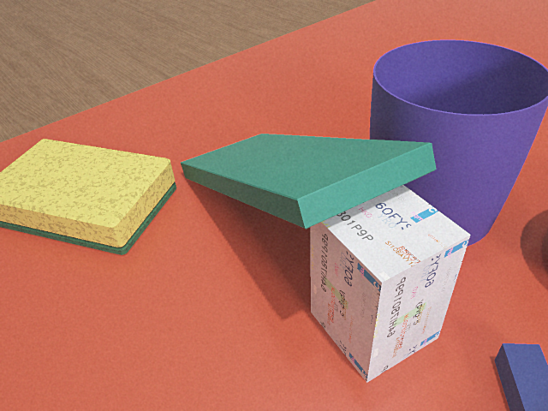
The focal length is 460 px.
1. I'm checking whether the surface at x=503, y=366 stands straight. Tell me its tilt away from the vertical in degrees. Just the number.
0
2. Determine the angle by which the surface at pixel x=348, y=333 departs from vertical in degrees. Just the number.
0
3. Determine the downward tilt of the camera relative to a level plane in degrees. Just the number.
41
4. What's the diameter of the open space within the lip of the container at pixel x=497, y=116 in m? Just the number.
0.088
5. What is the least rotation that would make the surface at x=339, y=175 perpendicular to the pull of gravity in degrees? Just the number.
25
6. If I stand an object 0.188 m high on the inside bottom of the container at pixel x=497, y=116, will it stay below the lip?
No.
